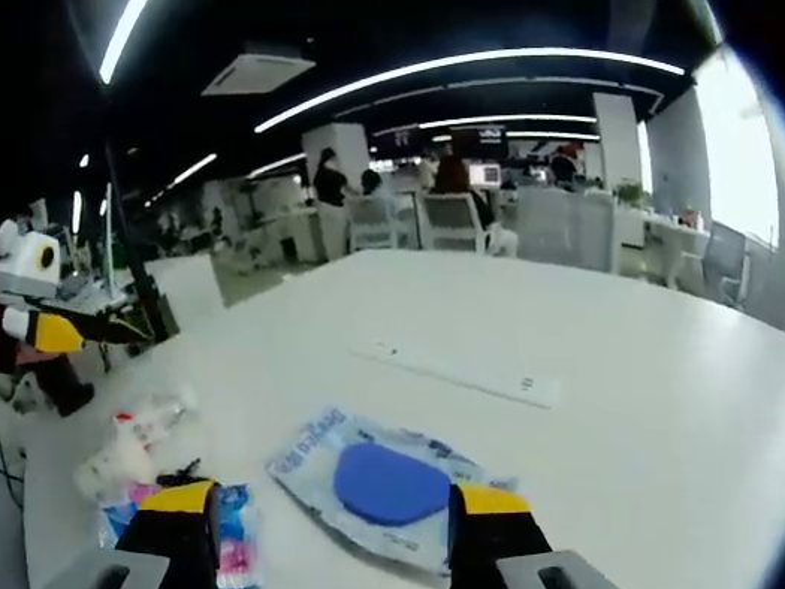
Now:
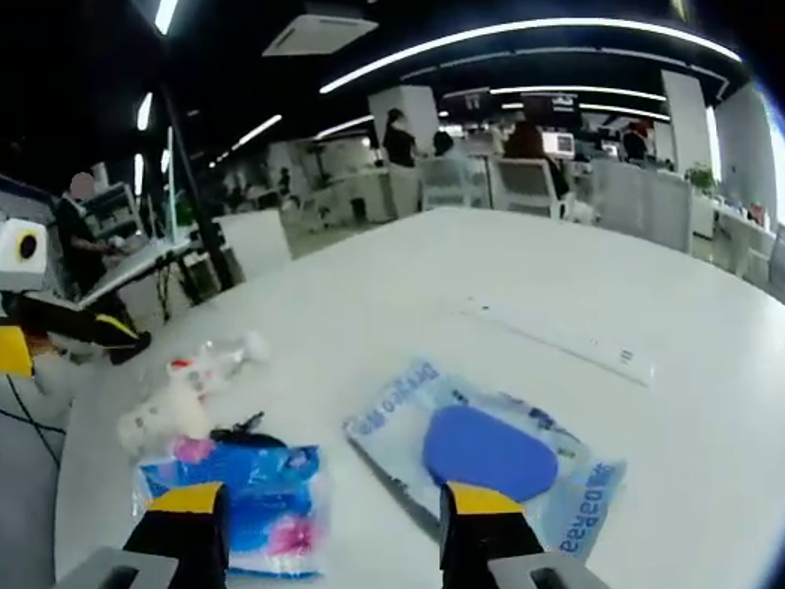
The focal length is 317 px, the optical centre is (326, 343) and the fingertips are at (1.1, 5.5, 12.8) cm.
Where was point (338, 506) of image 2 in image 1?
[266, 533]
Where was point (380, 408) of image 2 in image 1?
[297, 450]
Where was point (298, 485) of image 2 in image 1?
[232, 515]
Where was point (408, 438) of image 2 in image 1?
[321, 474]
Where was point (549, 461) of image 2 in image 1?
[445, 484]
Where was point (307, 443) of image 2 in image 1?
[237, 482]
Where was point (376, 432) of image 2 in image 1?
[294, 470]
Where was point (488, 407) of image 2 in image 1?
[390, 442]
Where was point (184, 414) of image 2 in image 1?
[133, 462]
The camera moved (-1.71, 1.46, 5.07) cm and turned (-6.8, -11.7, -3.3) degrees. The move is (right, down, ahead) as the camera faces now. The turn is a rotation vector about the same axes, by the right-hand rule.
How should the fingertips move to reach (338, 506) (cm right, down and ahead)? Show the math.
Match in image 1: (266, 533)
Lens distortion: too large to triangulate
Estimated depth ≈ 20.6 cm
Right of the camera ≈ 0.8 cm
Down from the camera ≈ 11.7 cm
From the fingertips = (right, down, depth) − fingertips = (0.8, 11.7, 20.6) − (1.1, 5.5, 12.8) = (-0.3, 6.2, 7.8) cm
Between the fingers? no
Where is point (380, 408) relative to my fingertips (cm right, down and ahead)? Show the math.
Match in image 1: (297, 450)
Lens distortion: too large to triangulate
Estimated depth ≈ 25.9 cm
Right of the camera ≈ 4.5 cm
Down from the camera ≈ 5.5 cm
From the fingertips = (right, down, depth) − fingertips = (4.5, 5.5, 25.9) − (1.1, 5.5, 12.8) = (3.4, 0.0, 13.1) cm
Between the fingers? no
